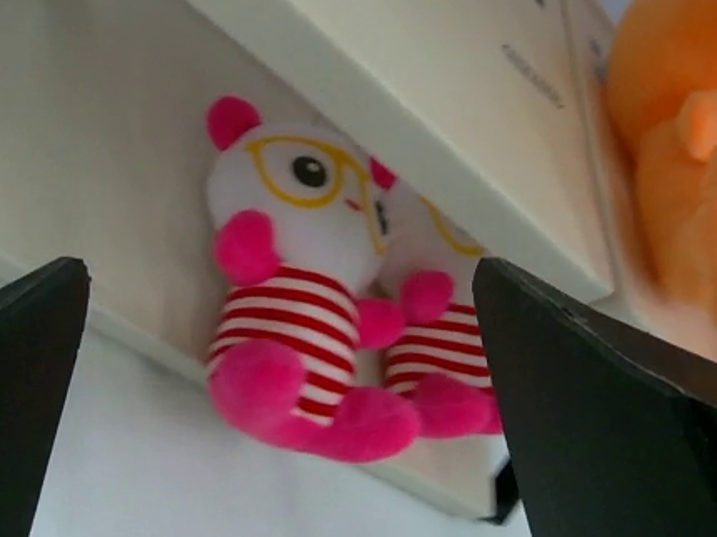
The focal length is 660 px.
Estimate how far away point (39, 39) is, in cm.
35.2
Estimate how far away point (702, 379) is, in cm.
7.9
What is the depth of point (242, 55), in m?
0.461
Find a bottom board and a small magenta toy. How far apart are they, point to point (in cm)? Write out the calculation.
Bottom board: pixel (54, 139), depth: about 33.4 cm
Small magenta toy: pixel (295, 195), depth: about 34.6 cm
Gap across the image: about 12.7 cm
Depth gap = 34.6 - 33.4 = 1.2 cm
Straight-line distance = sqrt(gap across the image^2 + depth gap^2) = sqrt(12.7^2 + 1.2^2) = 12.8 cm
